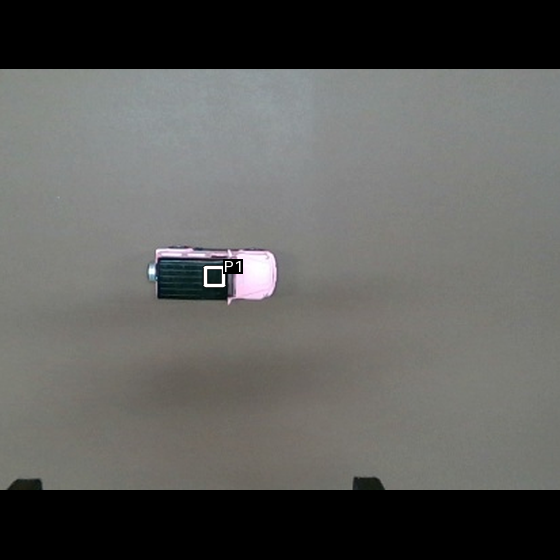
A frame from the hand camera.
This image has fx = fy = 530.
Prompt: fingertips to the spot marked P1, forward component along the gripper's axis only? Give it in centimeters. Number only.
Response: 36.1

